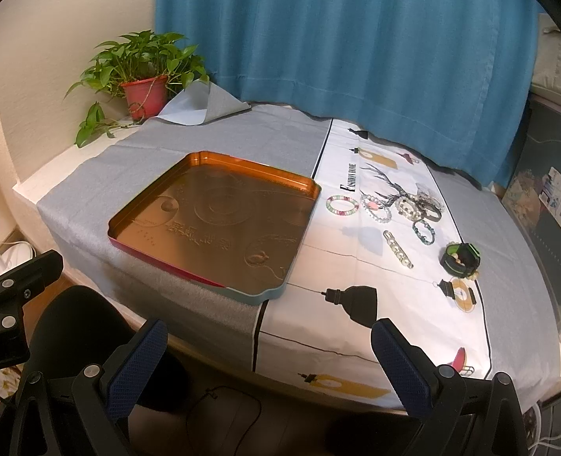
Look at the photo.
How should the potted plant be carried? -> Upright, holding the pot
Depth reading at the gray cloth at [110, 165]? -> ~41.4cm.
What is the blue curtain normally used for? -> Covering a window
How far is the surface at [469, 266] from where the picture was taken? -> ~29.4cm.
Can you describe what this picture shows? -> A table covered with gray and white printed cloth holds a large shallow tray, several bracelets and a leafy potted plant, with a blue curtain behind it and black gripper parts in the foreground.
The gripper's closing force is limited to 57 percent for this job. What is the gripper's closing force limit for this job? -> 57 percent
What distance separates the tray at [141, 238] from the camera? -> ~28.3cm.
